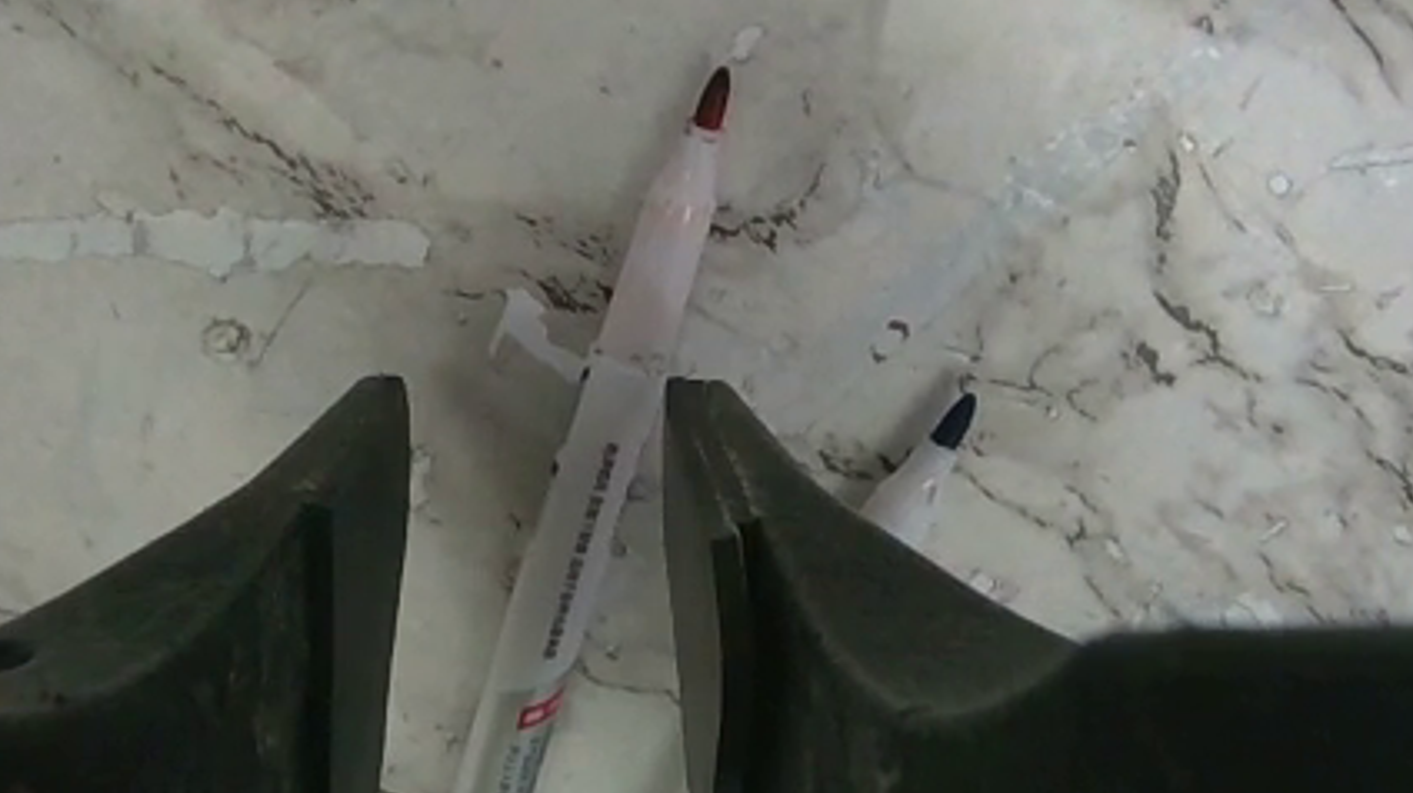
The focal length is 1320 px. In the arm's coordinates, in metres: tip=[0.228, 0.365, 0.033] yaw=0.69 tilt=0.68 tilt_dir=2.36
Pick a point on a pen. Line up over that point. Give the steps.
Pen: at (631, 358)
Spot straight below the gripper: (549, 360)
Gap right in the picture ≈ 0.011 m
Gap up in the picture ≈ 0.002 m
Picture right, in the arm's axes = (cos(yaw), sin(yaw)) = (cos(0.69), sin(0.69)) = (0.771, 0.637)
Picture up, in the arm's axes = (-sin(yaw), cos(yaw)) = (-0.637, 0.771)
Move = gap right × picture right + gap up × picture up = 0.011 × (0.771, 0.637) + 0.002 × (-0.637, 0.771) = (0.007, 0.009) m
Goal = tip + move = (0.228, 0.365) + (0.007, 0.009) = (0.235, 0.374) m
Length of the move = √(0.007² + 0.009²) = 0.011 m
Already lined up (within 0.02 m)? 0.011 < 0.02, so yes
